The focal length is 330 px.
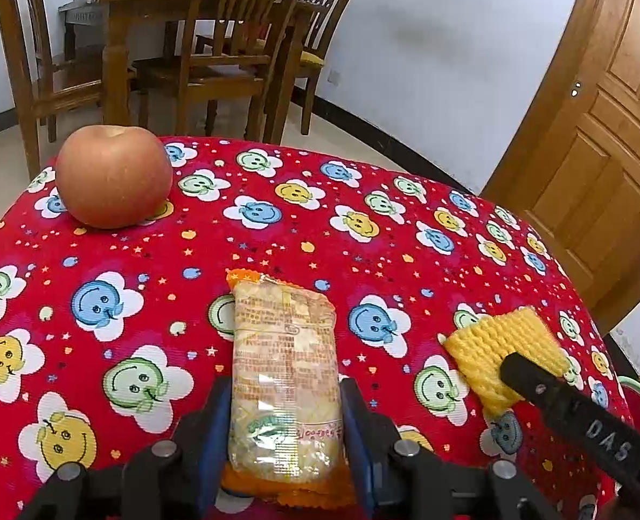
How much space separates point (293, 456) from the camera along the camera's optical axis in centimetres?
8.7

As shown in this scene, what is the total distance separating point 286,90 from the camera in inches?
50.05

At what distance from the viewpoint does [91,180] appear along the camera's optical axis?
14.8cm

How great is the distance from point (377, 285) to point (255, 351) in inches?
4.22

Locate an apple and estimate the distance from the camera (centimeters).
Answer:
(114,182), 15.5 centimeters

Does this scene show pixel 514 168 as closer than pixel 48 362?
No

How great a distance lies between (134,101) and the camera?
110.7 cm

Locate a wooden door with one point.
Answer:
[628, 123]

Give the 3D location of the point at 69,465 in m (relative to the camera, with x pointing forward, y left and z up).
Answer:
(0.051, 0.060, -0.048)

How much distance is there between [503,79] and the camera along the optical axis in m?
1.214

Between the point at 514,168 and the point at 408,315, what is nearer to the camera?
the point at 408,315

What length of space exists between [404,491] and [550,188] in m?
1.846

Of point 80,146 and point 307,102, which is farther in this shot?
point 307,102

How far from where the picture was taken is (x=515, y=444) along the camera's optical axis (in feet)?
0.467

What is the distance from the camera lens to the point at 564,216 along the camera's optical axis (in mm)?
1382

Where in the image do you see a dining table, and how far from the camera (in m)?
[117,43], 0.663 m

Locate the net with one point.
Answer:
[499, 352]

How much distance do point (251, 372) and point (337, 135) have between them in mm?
1943

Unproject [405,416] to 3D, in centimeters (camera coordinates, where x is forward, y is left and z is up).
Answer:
(14.1, -4.2, -7.3)

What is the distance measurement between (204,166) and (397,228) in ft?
0.525

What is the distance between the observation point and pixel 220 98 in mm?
987

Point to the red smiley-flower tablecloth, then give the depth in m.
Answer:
(79,322), 0.126 m
